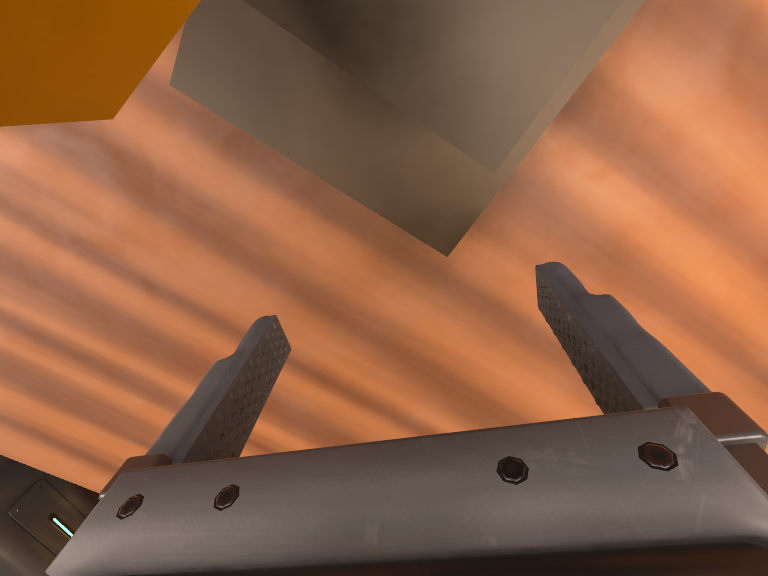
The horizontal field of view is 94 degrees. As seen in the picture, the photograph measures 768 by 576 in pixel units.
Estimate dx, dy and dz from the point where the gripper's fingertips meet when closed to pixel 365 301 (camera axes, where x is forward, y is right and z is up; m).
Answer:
(0.049, -0.019, 0.002)

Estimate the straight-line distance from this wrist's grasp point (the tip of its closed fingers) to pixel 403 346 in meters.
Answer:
0.067

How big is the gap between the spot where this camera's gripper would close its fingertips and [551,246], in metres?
0.086

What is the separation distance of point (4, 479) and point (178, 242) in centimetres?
34.8

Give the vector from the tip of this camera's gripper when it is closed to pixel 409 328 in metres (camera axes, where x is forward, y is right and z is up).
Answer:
(0.055, 0.007, -0.014)

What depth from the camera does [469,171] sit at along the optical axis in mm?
142

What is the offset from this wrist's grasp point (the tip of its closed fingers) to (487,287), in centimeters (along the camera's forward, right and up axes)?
(3.9, 4.8, 1.0)

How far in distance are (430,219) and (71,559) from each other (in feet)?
0.458

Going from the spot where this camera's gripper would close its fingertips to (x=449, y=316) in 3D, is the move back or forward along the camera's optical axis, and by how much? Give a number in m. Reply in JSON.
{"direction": "forward", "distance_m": 0.049}

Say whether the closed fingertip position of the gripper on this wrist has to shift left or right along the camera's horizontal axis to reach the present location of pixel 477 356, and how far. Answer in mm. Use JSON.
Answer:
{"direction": "right", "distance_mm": 48}

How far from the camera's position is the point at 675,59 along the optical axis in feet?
0.458

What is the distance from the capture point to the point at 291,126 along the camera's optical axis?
0.459 feet

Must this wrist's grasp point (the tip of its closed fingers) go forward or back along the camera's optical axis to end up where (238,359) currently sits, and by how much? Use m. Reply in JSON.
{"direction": "back", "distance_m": 0.023}

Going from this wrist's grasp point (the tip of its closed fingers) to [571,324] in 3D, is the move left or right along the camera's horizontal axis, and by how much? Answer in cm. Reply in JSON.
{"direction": "right", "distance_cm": 5.0}

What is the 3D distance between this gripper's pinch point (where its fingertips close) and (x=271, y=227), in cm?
8.6

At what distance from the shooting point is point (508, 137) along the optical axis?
0.176 ft

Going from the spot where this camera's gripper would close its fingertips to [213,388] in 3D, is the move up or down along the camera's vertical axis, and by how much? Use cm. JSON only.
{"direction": "down", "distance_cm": 2.4}

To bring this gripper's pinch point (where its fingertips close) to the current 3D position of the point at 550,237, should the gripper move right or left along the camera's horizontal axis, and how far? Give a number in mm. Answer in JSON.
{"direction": "right", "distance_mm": 75}

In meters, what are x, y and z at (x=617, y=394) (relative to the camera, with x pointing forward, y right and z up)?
(0.085, 0.056, -0.025)
